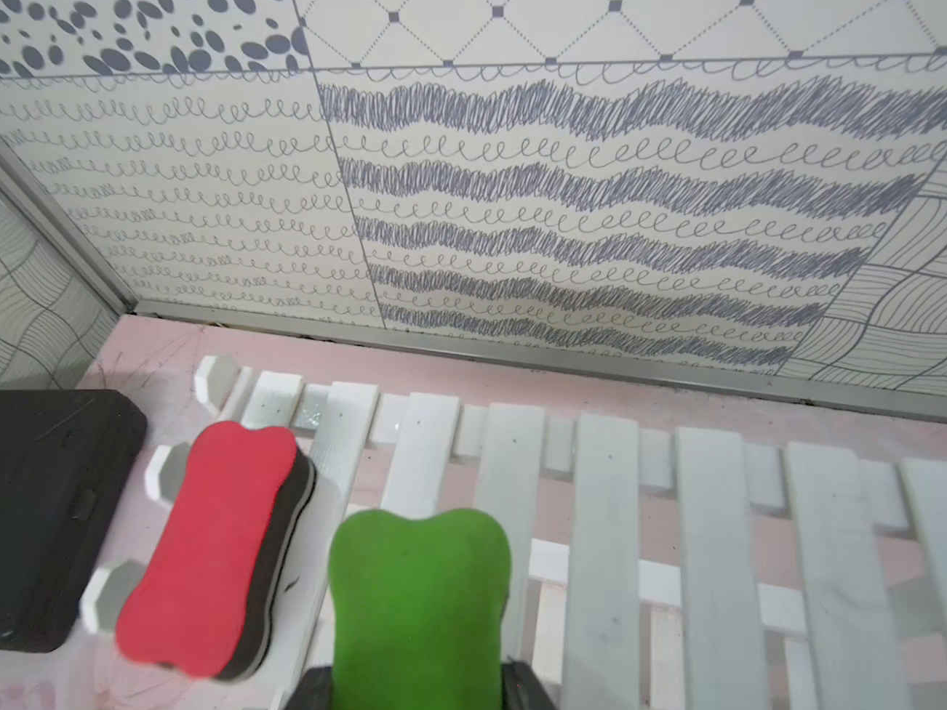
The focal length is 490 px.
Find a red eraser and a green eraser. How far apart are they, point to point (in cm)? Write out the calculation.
Red eraser: pixel (197, 613), depth: about 13.4 cm
Green eraser: pixel (420, 577), depth: about 9.4 cm
Gap across the image: about 6.4 cm
Depth gap = 13.4 - 9.4 = 4.0 cm
Distance = sqrt(gap across the image^2 + depth gap^2) = sqrt(6.4^2 + 4.0^2) = 7.5 cm
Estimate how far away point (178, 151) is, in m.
0.460
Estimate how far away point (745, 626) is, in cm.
13.1
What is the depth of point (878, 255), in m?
0.360
